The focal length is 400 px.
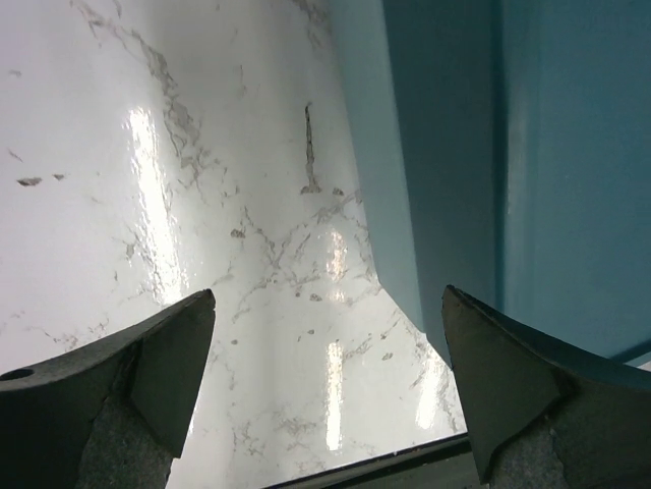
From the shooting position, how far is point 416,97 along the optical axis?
0.17 metres

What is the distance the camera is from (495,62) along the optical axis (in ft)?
0.41

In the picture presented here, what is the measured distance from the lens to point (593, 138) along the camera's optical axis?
0.473ft

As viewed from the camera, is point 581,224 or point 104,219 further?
point 104,219

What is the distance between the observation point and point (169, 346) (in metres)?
0.11

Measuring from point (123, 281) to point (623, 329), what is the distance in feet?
0.99

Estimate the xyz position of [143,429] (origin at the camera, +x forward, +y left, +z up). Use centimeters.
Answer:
(9.4, 4.4, -4.3)

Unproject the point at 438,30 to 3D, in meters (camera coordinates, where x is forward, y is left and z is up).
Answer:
(0.142, -0.039, 0.077)

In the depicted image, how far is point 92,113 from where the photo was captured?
0.23 meters

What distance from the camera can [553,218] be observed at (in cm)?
15.3

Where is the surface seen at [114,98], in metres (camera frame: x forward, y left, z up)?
(0.232, 0.127, 0.087)

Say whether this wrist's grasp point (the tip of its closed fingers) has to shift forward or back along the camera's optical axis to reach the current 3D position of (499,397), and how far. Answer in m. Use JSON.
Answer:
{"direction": "back", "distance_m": 0.051}

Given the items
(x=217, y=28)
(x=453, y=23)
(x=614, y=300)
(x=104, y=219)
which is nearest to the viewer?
(x=453, y=23)

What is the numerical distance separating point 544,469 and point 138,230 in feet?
0.85

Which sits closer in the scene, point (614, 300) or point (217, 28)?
point (614, 300)

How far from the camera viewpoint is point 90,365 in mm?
79

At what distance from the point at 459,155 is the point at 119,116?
0.20 meters

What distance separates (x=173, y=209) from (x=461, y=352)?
8.33 inches

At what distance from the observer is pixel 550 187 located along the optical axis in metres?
0.15

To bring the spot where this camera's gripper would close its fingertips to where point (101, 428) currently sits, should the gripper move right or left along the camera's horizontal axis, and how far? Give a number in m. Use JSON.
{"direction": "left", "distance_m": 0.043}

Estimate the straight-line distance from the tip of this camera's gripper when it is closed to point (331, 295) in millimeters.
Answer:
185

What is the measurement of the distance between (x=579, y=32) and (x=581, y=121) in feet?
0.10

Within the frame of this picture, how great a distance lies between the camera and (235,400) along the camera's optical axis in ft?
1.14

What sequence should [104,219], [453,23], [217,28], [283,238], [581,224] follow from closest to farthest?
[453,23], [581,224], [217,28], [104,219], [283,238]

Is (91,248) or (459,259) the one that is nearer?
(459,259)

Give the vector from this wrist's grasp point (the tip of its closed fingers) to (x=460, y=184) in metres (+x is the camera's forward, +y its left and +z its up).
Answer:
(0.012, -0.054, 0.043)

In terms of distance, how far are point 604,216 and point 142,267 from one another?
0.27 m
